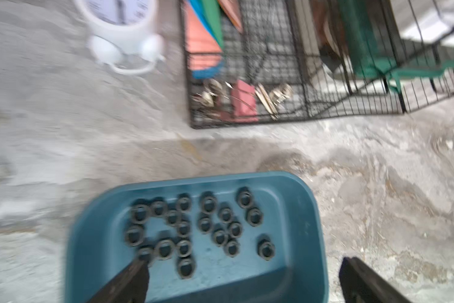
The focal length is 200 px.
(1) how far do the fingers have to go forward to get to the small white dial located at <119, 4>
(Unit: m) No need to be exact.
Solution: 0.23 metres
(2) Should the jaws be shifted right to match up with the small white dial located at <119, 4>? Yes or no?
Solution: no
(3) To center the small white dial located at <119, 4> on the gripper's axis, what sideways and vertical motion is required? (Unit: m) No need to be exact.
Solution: 0.15 metres left / 0.12 metres up
